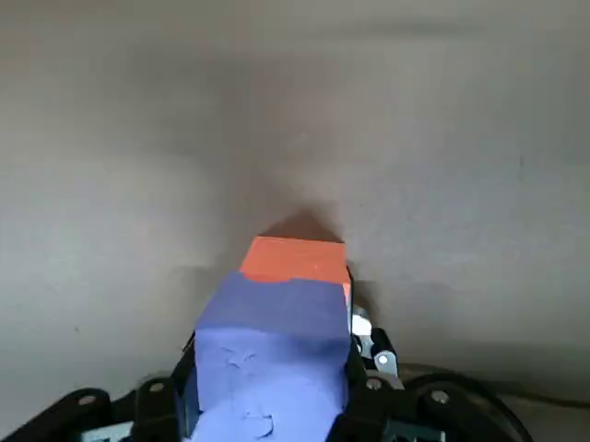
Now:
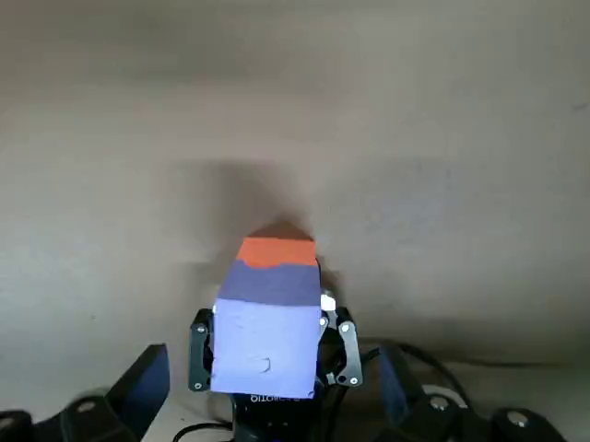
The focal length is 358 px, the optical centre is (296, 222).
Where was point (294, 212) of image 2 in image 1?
[319, 207]
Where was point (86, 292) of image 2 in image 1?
[69, 298]
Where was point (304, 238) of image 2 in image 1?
[332, 239]
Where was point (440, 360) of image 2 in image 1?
[495, 393]
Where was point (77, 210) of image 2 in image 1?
[56, 201]
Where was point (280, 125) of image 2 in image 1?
[303, 95]
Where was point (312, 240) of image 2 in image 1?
[342, 242]
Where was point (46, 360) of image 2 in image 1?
[27, 373]
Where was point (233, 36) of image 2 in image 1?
out of view
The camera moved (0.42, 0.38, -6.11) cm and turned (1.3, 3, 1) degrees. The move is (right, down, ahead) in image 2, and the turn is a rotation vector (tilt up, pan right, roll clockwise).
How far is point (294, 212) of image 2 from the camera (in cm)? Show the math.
Match in image 1: (319, 207)
Lens distortion: small
With the camera's turn undone = (319, 207) rotated by (-1.3, -3, -1) degrees = (300, 215)
Shift in x = 300 - 294 = 6 px, too small to triangulate
Estimated depth ≈ 29.6 cm
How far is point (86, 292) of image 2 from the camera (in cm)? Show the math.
Match in image 1: (69, 298)
Lens distortion: small
With the camera's turn undone = (69, 298) rotated by (-1.3, -3, -1) degrees = (42, 314)
Shift in x = 42 - 86 = -44 px
Pixels from centre = 42 - 296 = -254 px
Depth = (focal length × move right - pixels from centre × move ahead) / shift = (358 × 0.42 - (-254) × (-6.11)) / (-44) = (150.36 - 1551.94) / (-44) = -1401.58 / (-44) = 31.9 cm
